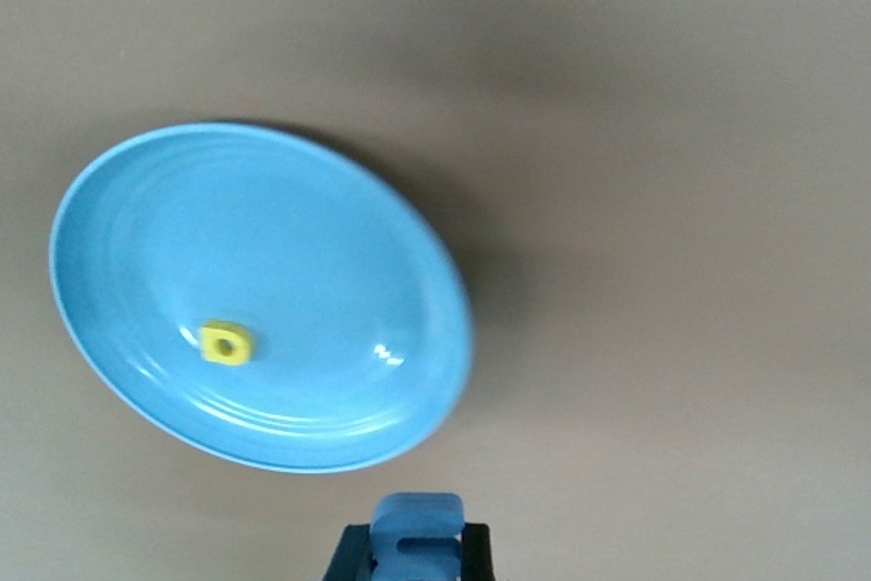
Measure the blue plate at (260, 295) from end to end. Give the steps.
Real size ~ 19.5 cm
Opposite edges: (63, 198), (458, 396)
Size in the image = sqrt((458 - 63)**2 + (396 - 198)**2) = 442 px
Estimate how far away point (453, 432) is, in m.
0.352
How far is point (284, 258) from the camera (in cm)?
28.4
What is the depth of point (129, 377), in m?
0.316
